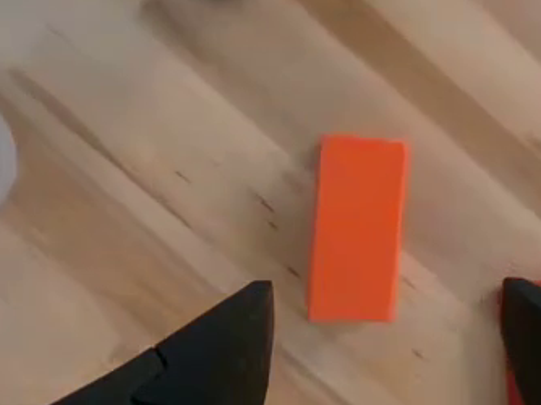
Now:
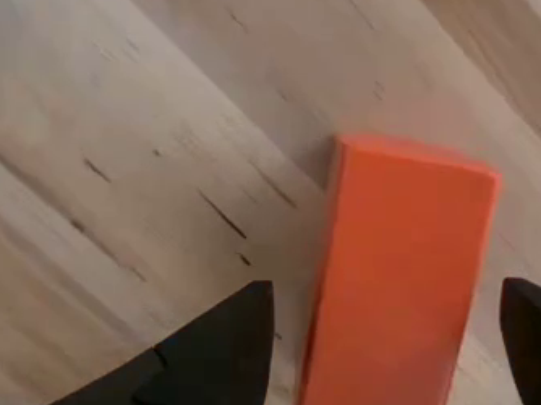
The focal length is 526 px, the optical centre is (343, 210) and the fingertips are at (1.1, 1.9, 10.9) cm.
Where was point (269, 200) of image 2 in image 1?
[285, 185]
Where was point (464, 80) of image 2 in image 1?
[394, 103]
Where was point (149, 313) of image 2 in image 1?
[219, 268]
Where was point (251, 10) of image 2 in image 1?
[269, 76]
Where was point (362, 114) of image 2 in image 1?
[335, 128]
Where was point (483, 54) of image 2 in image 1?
[404, 88]
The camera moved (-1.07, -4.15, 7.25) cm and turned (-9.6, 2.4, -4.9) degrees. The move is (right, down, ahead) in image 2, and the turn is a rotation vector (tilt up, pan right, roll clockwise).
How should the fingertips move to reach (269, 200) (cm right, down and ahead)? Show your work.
Same point in image 1: (285, 185)
Lens distortion: small
Corrected for the turn = (285, 185) rotated by (9.6, -2.4, 4.9) degrees = (267, 89)
Disparity in y = 89 - 200 = -111 px
Pixels from centre = 89 - 210 = -121 px
Depth = (focal length * move down - pixels from centre * move ahead) / disparity = (526 * (-4.15) - (-121) * 7.25) / (-111) = (-2182.9 - (-877.25)) / (-111) = -1305.65 / (-111) = 11.8 cm
Right of the camera = (x - centre x) * depth / focal length = (269 - 343) * 11.8 / 526 = -1.7 cm
Down from the camera = (y - centre y) * depth / focal length = (200 - 210) * 11.8 / 526 = -0.2 cm
Offset = (right, down, depth) - fingertips = (-1.7, -0.2, 11.8) - (1.1, 1.9, 10.9) = (-2.8, -2.1, 0.9) cm
Between the fingers? maybe
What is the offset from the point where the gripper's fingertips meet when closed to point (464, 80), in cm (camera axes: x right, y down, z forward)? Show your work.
Same point in image 1: (394, 103)
Lens distortion: small
Corrected for the turn = (394, 103) rotated by (9.6, -2.4, 4.9) degrees = (387, 12)
Disparity in x = 387 - 464 = -77 px
Pixels from centre = 387 - 343 = 44 px
Depth = (focal length * move right - pixels from centre * move ahead) / disparity = (526 * (-1.07) - 44 * 7.25) / (-77) = (-562.82 - 319) / (-77) = -881.82 / (-77) = 11.5 cm
Right of the camera = (x - centre x) * depth / focal length = (464 - 343) * 11.5 / 526 = 2.6 cm
Down from the camera = (y - centre y) * depth / focal length = (80 - 210) * 11.5 / 526 = -2.8 cm
Offset = (right, down, depth) - fingertips = (2.6, -2.8, 11.5) - (1.1, 1.9, 10.9) = (1.5, -4.7, 0.6) cm
Between the fingers? no
